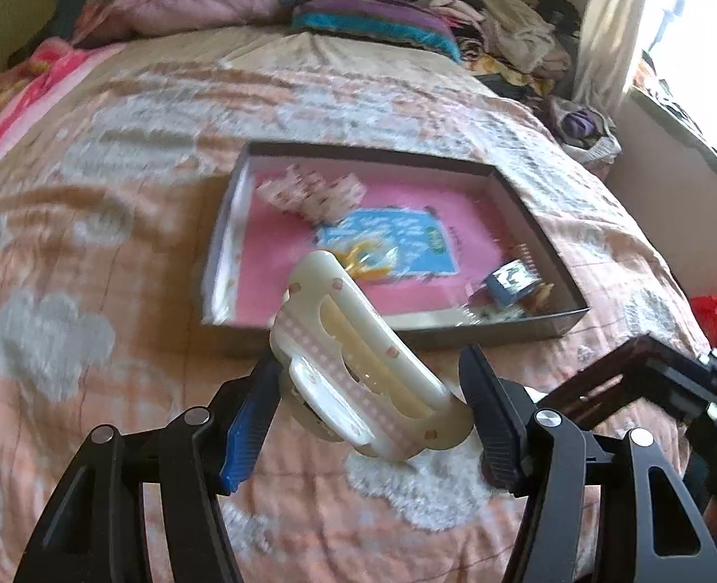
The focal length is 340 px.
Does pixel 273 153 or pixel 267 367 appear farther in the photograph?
pixel 273 153

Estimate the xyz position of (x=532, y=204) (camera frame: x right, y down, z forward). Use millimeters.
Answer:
(236, -115, 412)

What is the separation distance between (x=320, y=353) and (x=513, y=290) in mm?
220

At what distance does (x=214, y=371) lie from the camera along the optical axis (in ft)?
0.675

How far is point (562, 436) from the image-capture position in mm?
66

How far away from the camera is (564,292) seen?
27.8cm

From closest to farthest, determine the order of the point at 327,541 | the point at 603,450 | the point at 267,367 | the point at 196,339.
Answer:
the point at 603,450 < the point at 267,367 < the point at 327,541 < the point at 196,339

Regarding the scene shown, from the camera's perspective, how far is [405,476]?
19.1 cm

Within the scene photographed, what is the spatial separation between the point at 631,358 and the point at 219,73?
69.3cm

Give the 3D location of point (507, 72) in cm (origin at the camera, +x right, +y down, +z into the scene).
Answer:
(75.7, -110.5, 135.9)

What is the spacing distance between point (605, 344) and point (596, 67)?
1.831 meters

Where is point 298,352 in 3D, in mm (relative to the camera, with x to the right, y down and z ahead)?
(-17, 18, 97)

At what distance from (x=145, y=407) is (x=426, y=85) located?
75.1 centimetres

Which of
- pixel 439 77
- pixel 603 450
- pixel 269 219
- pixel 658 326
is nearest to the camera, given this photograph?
pixel 603 450

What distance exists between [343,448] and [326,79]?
0.630 meters

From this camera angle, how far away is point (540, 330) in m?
0.252

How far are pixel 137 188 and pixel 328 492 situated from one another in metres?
0.329

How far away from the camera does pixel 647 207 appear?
123.8 cm

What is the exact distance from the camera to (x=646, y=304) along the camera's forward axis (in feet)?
1.109

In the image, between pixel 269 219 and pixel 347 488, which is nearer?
pixel 347 488

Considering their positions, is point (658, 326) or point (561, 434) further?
point (658, 326)

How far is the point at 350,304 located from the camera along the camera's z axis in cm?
10.0

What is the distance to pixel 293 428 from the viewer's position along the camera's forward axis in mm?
195
